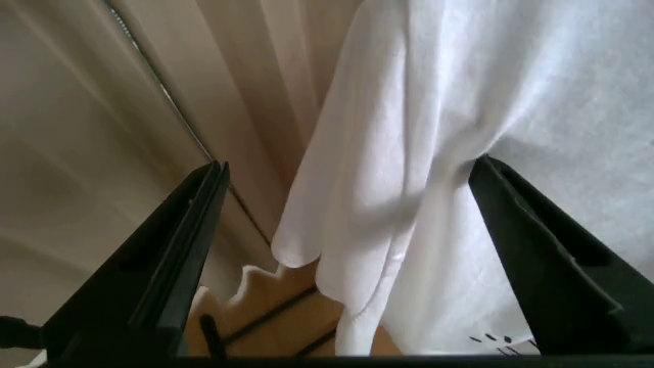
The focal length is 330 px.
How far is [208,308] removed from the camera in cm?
121.9

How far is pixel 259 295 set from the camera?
1225 mm

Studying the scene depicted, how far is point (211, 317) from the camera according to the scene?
119.7 cm

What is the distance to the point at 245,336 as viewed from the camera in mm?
1150

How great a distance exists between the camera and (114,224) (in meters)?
0.752
